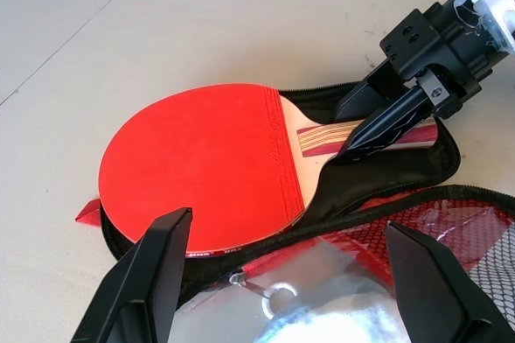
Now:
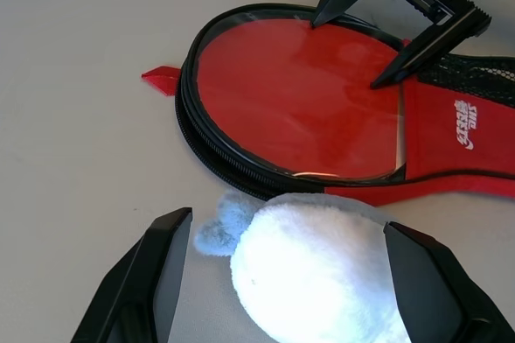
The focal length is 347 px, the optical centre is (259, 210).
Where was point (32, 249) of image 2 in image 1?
out of view
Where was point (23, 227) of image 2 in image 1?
hidden
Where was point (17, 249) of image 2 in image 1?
out of view
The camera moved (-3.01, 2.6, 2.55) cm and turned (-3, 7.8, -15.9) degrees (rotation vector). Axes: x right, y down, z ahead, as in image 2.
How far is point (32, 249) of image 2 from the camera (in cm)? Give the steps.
Same point in image 1: out of view, so can't triangulate
Estimated depth: about 19.0 cm
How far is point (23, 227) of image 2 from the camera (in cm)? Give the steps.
Same point in image 1: hidden, so can't triangulate
Estimated depth: about 19.5 cm
